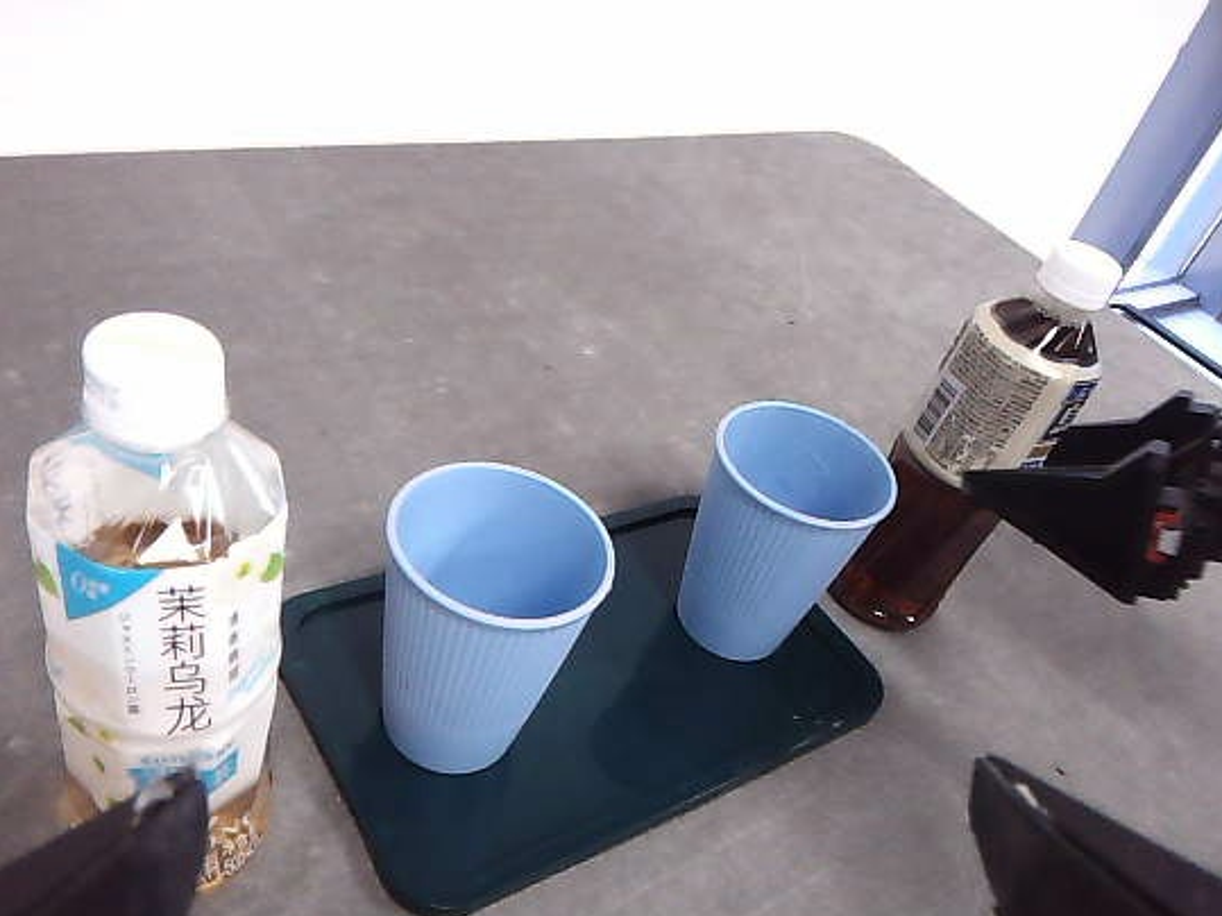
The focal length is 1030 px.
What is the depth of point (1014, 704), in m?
0.550
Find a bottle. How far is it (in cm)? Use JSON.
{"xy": [155, 504], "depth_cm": 24.9}
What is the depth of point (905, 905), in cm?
44.0
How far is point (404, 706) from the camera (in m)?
0.399
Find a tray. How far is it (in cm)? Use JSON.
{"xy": [649, 726], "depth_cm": 46.9}
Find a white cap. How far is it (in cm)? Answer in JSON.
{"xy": [155, 395], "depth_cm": 23.6}
